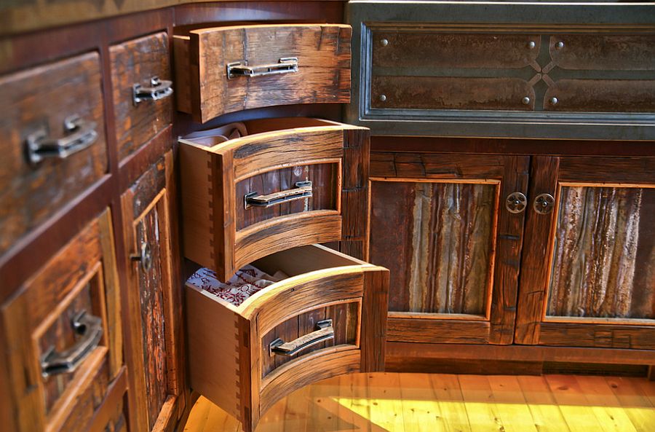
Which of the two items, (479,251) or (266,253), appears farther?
(479,251)

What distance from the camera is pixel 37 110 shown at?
64cm

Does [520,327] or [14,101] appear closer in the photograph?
[14,101]

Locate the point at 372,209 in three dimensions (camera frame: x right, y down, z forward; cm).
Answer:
(11, -2, 159)

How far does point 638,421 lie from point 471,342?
43 cm

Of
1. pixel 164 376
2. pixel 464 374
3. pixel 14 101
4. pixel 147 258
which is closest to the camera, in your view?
pixel 14 101

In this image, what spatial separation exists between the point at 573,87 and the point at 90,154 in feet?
3.67

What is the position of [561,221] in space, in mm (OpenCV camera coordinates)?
(559, 12, 1578)

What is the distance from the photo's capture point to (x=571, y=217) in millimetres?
1575

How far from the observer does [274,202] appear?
1.25m

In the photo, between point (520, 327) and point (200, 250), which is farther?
point (520, 327)

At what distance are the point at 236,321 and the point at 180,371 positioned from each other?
0.20m

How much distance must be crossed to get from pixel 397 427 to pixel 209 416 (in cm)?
45

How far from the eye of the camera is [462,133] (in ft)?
4.96

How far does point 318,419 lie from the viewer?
5.16 feet

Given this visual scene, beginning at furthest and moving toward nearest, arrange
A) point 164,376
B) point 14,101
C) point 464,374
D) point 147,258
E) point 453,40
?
1. point 464,374
2. point 453,40
3. point 164,376
4. point 147,258
5. point 14,101

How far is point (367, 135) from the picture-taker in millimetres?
1349

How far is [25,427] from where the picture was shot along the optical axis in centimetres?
64

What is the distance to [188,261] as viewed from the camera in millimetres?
1308

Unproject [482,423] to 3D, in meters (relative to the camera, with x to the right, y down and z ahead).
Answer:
(0.37, 0.49, 1.58)

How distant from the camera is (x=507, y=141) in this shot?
1534 millimetres

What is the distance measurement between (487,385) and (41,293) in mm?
1353

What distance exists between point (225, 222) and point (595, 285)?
3.21 ft
